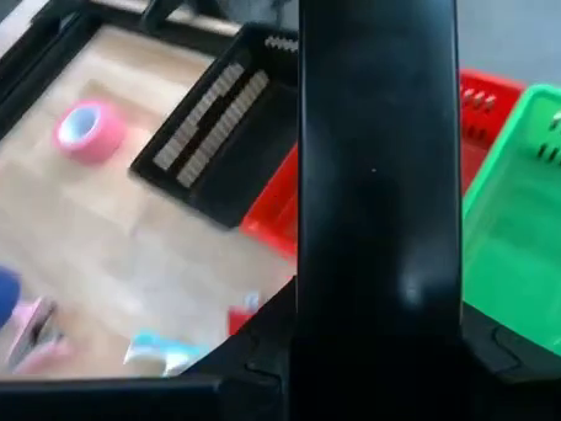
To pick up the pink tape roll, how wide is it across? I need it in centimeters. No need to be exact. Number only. 6
